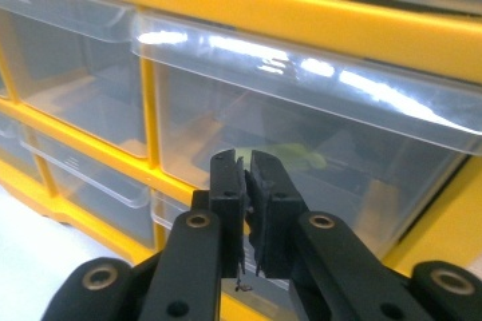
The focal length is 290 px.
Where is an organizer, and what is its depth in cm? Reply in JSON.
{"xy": [98, 182], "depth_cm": 18.2}
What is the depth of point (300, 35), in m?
0.085
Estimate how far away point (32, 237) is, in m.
0.259
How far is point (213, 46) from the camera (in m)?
0.098
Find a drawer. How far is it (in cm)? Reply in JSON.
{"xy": [79, 60], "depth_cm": 15.1}
